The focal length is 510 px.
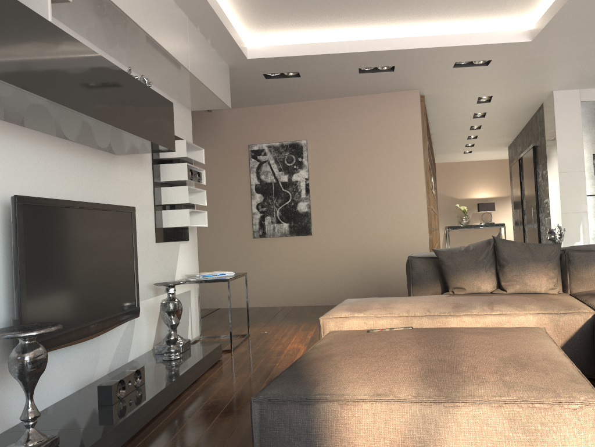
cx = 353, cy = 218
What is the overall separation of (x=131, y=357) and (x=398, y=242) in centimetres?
340

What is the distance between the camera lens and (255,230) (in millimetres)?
6344

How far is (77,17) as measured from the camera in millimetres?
2731

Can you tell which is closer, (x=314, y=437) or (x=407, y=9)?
(x=314, y=437)

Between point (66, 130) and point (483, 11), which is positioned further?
point (483, 11)

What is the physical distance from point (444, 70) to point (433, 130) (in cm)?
330

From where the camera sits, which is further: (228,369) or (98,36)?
(228,369)

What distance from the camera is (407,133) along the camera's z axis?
6045 mm

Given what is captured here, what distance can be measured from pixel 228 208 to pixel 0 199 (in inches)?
166

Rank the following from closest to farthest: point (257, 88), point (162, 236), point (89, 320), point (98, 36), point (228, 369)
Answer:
1. point (89, 320)
2. point (98, 36)
3. point (228, 369)
4. point (162, 236)
5. point (257, 88)

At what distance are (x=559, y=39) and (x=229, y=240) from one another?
431 centimetres

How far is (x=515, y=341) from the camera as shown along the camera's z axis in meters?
1.99

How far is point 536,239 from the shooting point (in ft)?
26.1

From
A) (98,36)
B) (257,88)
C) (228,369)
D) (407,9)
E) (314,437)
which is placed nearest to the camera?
(314,437)

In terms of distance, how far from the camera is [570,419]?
1413mm

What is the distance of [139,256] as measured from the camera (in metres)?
3.58

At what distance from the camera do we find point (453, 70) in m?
5.34

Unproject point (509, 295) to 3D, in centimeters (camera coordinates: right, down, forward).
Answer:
(96, 48, 317)

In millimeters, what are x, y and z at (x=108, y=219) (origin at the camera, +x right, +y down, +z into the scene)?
(-1390, 4, 2895)

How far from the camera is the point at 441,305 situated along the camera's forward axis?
303 centimetres

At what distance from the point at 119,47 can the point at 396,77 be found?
3033mm

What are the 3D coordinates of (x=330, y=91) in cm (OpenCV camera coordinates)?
(-26, -146, 591)

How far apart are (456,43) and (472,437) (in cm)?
392
